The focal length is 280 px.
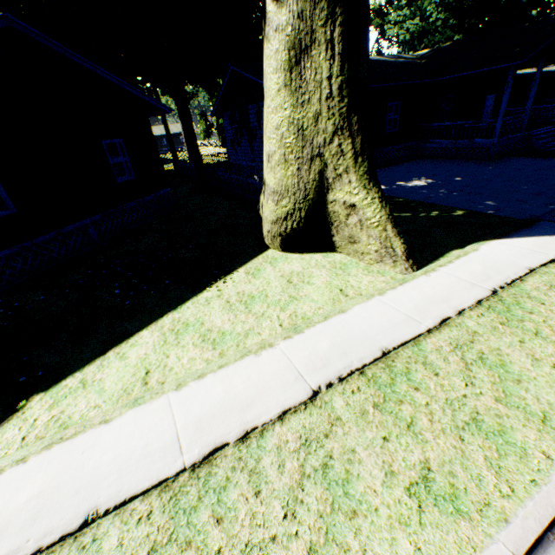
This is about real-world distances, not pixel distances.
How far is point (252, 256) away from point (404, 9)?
54018mm

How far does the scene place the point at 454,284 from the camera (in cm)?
549

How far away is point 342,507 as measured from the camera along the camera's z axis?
8.52 feet

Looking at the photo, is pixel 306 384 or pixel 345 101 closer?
pixel 306 384

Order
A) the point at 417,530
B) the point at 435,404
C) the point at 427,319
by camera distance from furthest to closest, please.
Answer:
the point at 427,319 → the point at 435,404 → the point at 417,530

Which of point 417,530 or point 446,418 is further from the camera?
point 446,418

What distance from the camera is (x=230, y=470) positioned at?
3002mm

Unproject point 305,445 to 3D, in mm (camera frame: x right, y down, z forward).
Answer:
(318, 1896, 3135)

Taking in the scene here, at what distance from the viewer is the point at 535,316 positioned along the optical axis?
14.6 feet

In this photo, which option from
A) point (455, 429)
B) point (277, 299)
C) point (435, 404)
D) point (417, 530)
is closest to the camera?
point (417, 530)

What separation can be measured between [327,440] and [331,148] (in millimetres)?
5987

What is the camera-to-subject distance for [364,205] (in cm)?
653

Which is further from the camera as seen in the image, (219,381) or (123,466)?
(219,381)

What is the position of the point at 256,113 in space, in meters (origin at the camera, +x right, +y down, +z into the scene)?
(-1.29, -10.00, 16.89)

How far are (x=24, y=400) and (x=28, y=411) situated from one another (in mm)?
322

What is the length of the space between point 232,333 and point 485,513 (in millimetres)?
3956

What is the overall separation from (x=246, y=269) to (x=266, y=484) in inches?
206

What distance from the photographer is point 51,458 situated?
338cm

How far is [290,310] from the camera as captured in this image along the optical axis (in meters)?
5.60

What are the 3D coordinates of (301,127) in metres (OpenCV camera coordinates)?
(0.57, -3.60, 6.64)

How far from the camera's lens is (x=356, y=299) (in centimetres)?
545

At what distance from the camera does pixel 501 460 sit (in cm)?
277

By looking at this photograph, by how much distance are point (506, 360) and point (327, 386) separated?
2.47m
